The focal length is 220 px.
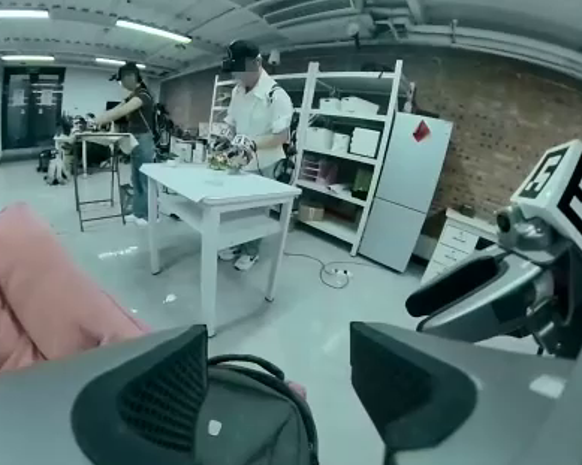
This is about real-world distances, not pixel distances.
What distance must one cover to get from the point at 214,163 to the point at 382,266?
6.518 ft

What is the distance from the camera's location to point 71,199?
7.356ft

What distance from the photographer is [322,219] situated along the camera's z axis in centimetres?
272.2

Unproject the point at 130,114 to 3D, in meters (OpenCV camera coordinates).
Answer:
(-1.476, -1.084, 1.637)

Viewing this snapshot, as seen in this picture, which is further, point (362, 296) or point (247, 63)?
point (362, 296)

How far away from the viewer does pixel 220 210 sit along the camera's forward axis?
87.2cm

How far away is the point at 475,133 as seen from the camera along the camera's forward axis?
1.912m

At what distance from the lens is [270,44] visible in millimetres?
3131

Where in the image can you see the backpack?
(261, 455)

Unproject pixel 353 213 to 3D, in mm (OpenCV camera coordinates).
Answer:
(818, -250, 2870)

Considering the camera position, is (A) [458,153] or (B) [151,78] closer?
(A) [458,153]

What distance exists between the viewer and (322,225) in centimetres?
261.5

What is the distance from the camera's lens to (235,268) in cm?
180.7

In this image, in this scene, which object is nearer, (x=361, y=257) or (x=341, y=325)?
(x=341, y=325)

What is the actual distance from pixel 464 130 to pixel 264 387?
112.82 inches

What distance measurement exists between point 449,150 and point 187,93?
593.0 cm

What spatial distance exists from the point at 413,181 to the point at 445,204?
0.733 meters

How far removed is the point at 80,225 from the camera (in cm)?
180.0
